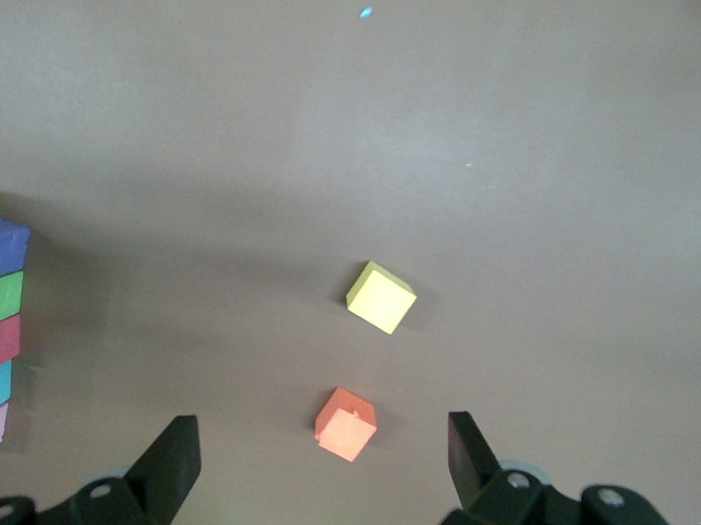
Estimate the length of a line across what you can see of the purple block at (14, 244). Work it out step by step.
Actual size ≈ 6.1 cm
Edges: (14, 223), (14, 271)
Size in the image = 271 - 223 = 48 px
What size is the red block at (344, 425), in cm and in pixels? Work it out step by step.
Actual size ≈ 7.9 cm
Edges: (331, 451), (360, 398)
Size in the image = √((360 - 331)² + (451 - 398)²) = 60 px
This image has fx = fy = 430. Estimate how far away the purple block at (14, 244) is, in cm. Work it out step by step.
Depth = focal length · actual size / size in the image = 430 · 6.1 / 48 = 54.6 cm
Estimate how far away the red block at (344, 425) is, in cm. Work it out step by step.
Depth = focal length · actual size / size in the image = 430 · 7.9 / 60 = 56.6 cm
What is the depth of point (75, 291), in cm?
55.8
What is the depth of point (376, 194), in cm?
54.5
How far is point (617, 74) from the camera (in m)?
0.525
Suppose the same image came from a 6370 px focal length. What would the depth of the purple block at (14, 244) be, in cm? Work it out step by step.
Depth = focal length · actual size / size in the image = 6370 · 6.1 / 48 = 809.5 cm
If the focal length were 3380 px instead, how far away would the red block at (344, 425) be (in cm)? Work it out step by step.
Depth = focal length · actual size / size in the image = 3380 · 7.9 / 60 = 445.0 cm
